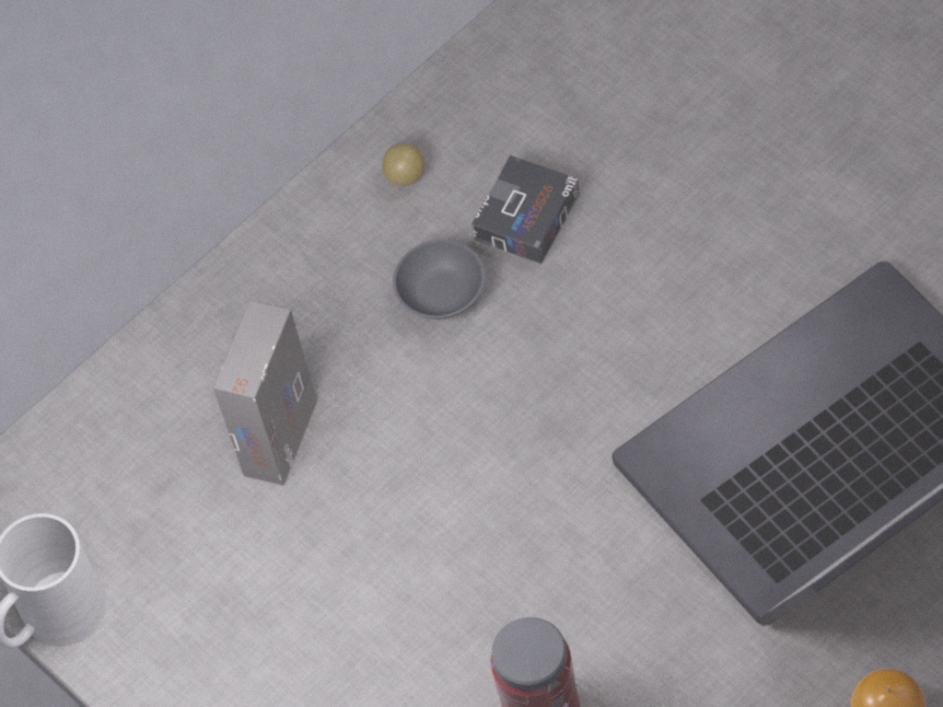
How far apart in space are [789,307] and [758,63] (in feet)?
0.947

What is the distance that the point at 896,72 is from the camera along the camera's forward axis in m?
3.269

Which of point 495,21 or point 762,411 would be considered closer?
point 762,411

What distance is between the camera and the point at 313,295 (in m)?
3.209

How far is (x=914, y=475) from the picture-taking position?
302.3 centimetres

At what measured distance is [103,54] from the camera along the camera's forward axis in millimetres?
4252

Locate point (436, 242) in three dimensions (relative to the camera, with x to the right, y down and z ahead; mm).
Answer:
(-33, -107, 3193)

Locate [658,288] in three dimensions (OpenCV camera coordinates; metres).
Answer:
(0.180, -0.062, 3.171)

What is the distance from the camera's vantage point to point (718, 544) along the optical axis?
301.0 centimetres

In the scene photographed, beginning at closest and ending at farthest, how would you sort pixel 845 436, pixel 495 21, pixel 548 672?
1. pixel 548 672
2. pixel 845 436
3. pixel 495 21

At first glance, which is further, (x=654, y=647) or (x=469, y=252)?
(x=469, y=252)

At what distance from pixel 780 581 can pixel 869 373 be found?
0.232 m

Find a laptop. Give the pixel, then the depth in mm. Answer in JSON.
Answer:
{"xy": [805, 446], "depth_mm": 3052}

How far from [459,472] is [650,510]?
7.29 inches

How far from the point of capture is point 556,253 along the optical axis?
10.511ft

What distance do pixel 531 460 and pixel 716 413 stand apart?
0.586 feet

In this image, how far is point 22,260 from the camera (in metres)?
4.102

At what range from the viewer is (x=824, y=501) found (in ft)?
9.911

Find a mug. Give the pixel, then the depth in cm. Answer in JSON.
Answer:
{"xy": [48, 583], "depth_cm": 307.4}
